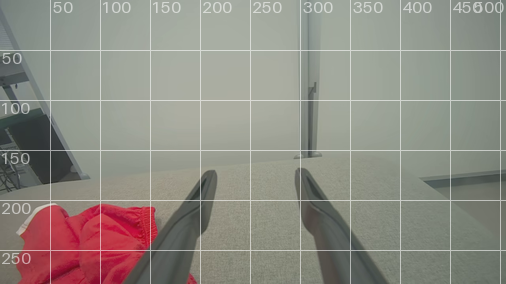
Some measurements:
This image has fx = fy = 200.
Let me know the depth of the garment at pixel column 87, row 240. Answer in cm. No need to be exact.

Around 22 centimetres

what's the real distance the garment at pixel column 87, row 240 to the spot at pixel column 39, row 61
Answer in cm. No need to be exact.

Around 85 centimetres

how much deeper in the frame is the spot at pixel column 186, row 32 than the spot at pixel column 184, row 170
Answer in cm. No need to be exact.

Around 13 centimetres

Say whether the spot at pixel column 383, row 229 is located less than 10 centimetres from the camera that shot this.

No

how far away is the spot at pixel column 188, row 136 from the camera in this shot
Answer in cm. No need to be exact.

Around 77 centimetres

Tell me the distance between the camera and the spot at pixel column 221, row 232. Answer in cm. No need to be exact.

Around 27 centimetres

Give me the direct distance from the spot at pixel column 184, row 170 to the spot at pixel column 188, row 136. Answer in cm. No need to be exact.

Around 32 centimetres

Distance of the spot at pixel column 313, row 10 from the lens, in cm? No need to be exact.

Around 58 centimetres

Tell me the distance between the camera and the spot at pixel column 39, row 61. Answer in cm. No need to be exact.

Around 66 centimetres

